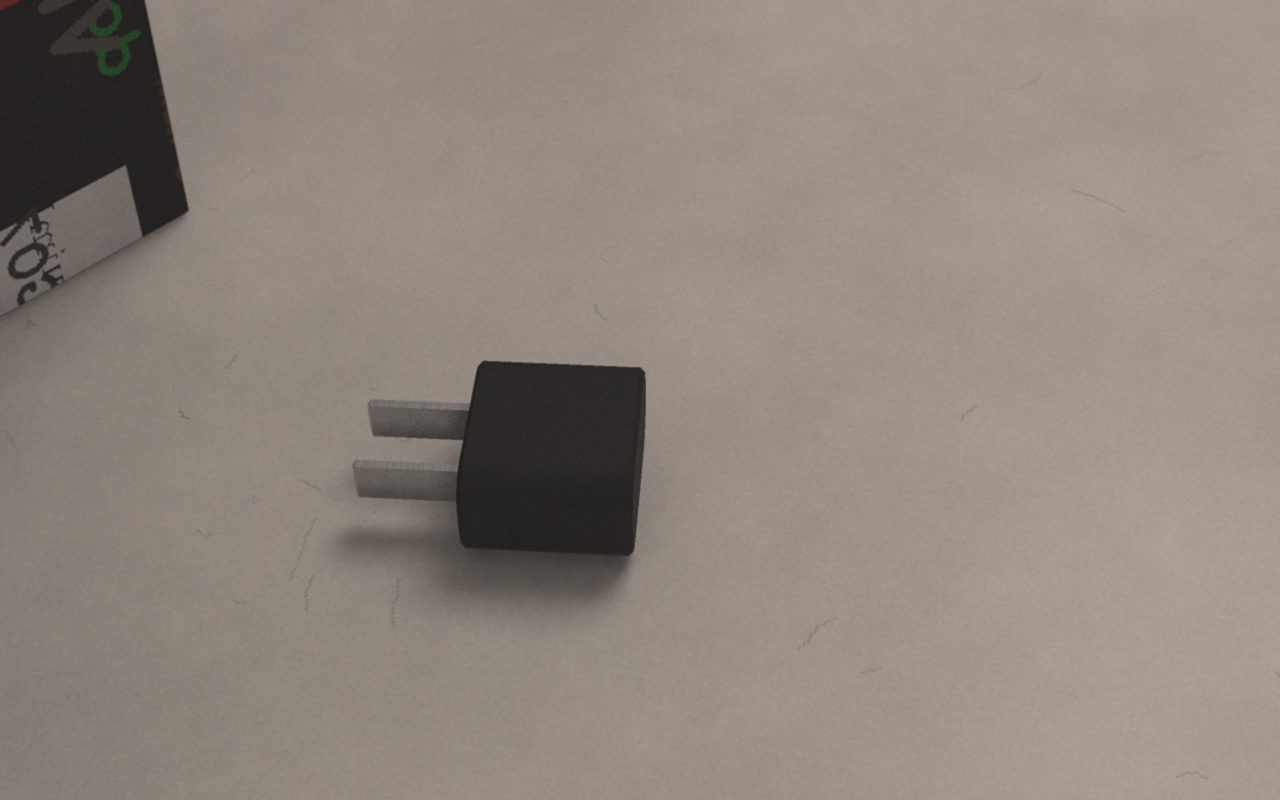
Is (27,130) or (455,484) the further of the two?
(27,130)

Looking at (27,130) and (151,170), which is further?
(151,170)

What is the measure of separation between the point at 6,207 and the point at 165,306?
0.098ft

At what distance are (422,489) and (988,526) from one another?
0.273ft

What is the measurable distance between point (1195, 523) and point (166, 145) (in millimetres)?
179

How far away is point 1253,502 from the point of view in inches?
11.18

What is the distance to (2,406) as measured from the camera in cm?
30.0

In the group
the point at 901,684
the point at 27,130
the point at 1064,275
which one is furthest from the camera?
the point at 1064,275

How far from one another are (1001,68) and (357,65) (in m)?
0.124

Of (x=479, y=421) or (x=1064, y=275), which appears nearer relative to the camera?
(x=479, y=421)

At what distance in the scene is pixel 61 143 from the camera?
0.307m

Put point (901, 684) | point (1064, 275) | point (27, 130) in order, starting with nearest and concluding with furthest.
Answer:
point (901, 684) → point (27, 130) → point (1064, 275)

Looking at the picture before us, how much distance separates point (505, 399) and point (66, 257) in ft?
0.296

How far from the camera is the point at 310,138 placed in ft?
1.154

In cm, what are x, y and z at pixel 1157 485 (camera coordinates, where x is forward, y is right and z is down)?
(28.6, 7.8, 1.3)

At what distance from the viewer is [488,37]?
14.80 inches

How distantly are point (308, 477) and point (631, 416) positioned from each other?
0.170ft

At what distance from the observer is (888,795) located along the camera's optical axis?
0.246 meters

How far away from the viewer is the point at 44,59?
11.67 inches

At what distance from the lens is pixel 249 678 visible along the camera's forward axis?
26.1cm

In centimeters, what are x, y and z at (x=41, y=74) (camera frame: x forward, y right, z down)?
(29.7, -9.3, -5.1)

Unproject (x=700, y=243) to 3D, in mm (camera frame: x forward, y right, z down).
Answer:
(329, 10, -27)

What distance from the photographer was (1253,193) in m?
0.339
